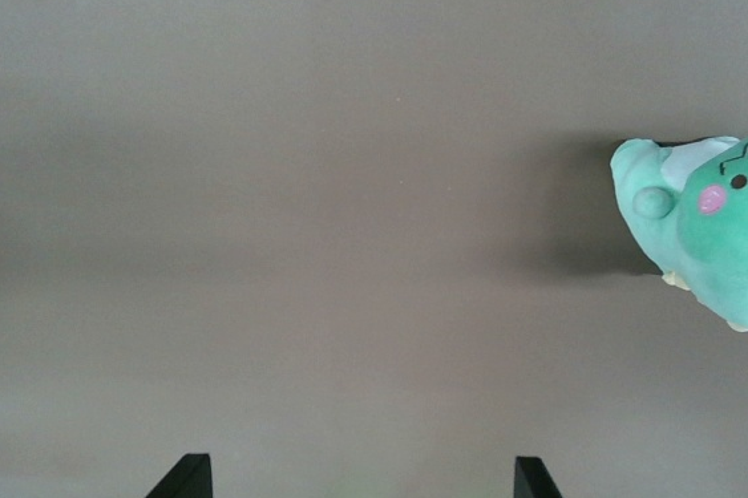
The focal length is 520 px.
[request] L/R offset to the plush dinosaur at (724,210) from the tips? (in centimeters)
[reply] Right 20.0 cm.
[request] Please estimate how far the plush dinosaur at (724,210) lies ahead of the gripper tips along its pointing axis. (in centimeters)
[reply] 14.2 cm.
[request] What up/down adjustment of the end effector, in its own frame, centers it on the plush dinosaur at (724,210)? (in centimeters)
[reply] Up 8.5 cm.
